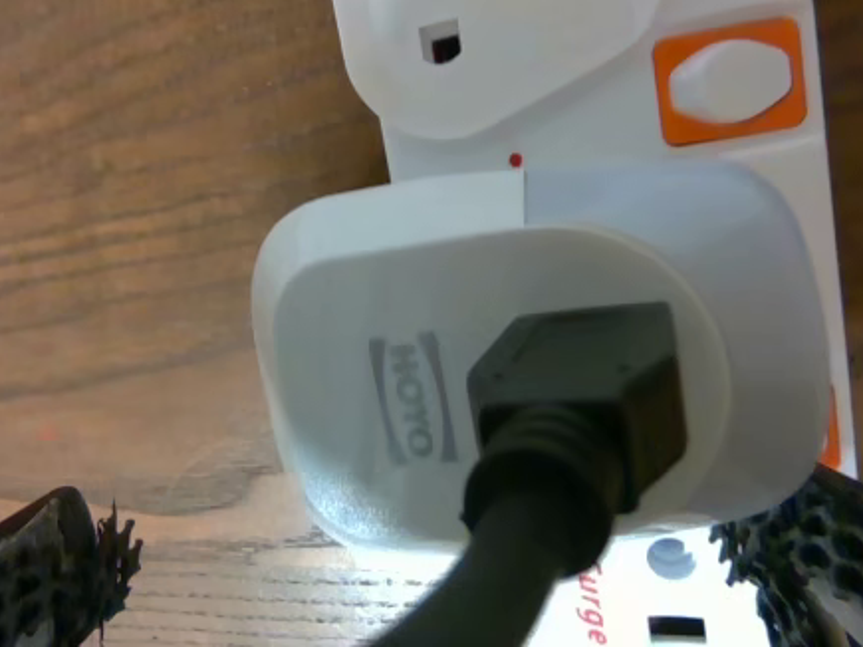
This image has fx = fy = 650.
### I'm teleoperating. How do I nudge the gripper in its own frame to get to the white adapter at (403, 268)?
1 mm right, 42 mm up and 4 mm back in the gripper frame.

